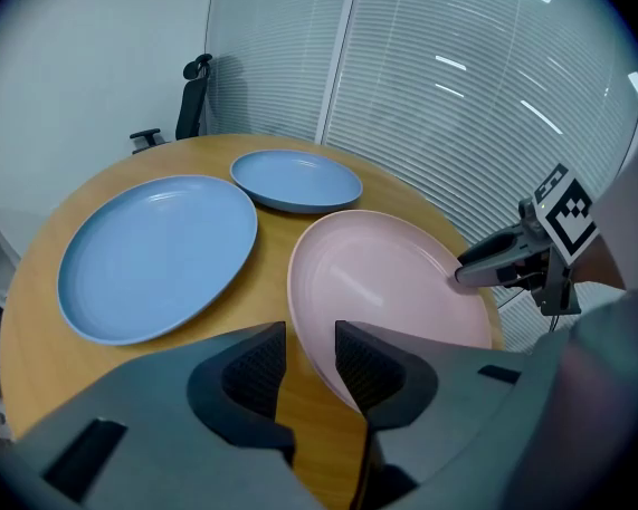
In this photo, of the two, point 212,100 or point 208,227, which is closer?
point 208,227

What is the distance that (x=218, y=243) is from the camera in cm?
17.5

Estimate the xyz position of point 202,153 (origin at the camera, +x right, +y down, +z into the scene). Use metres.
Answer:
(-0.327, -0.283, 0.368)

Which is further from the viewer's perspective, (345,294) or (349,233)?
(349,233)

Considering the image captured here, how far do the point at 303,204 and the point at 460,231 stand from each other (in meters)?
0.642

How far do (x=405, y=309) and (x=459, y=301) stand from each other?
7.5 centimetres

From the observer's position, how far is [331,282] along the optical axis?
172 millimetres

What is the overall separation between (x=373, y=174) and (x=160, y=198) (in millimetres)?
536

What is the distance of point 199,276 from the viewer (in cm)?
14.6

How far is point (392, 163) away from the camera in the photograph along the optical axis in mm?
562

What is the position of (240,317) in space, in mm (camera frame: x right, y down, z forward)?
(-70, 58, 142)

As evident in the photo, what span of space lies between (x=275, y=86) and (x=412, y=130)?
68.9cm

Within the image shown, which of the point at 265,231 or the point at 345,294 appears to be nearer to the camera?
the point at 345,294

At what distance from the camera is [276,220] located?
236 mm

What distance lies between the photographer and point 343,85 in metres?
0.471

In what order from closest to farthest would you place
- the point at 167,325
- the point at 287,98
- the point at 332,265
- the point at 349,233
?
the point at 167,325 < the point at 332,265 < the point at 349,233 < the point at 287,98

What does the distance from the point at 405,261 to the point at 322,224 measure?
0.401 ft

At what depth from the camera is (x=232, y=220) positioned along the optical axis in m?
0.191

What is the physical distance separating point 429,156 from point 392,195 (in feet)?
0.917

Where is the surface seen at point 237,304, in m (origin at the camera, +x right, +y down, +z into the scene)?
(-0.077, 0.048, 0.149)

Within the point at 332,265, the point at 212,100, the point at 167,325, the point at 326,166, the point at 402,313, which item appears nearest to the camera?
the point at 167,325

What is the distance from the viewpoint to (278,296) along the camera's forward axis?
0.535 ft

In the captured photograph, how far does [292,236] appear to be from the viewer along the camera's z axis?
223 millimetres
